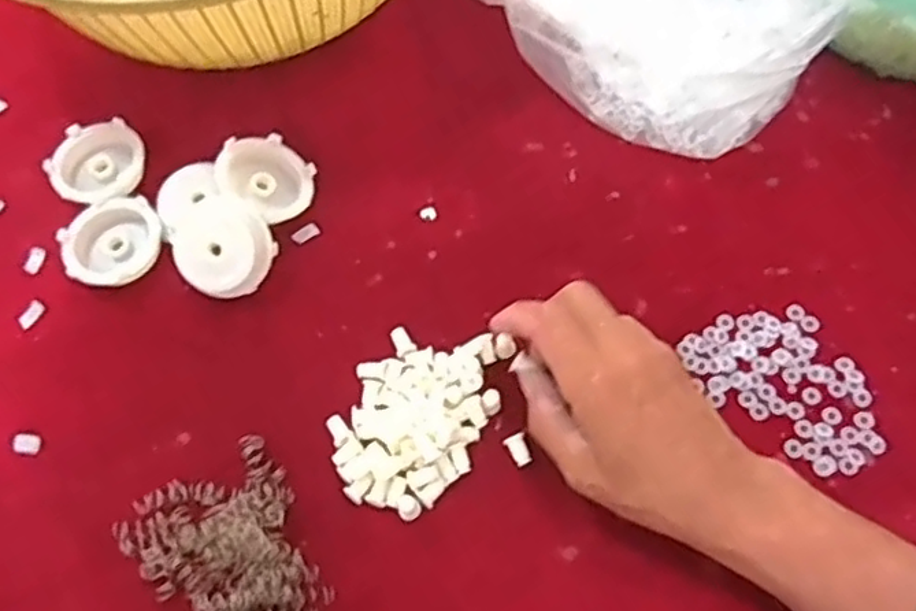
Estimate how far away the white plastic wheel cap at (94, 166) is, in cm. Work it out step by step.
Opposite edges: (44, 161), (146, 161)
Real span ≈ 6.7 cm
Span in the image = 146 - 44 = 102 px
Focal length ≈ 800 px
Distance from the camera = focal length × real span / span in the image = 800 × 6.7 / 102 = 52.5 cm
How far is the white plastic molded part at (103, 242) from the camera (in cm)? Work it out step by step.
Opposite edges: (58, 241), (163, 241)
Real span ≈ 6.5 cm
Span in the image = 163 - 58 = 105 px
Distance from the camera = focal length × real span / span in the image = 800 × 6.5 / 105 = 49.5 cm
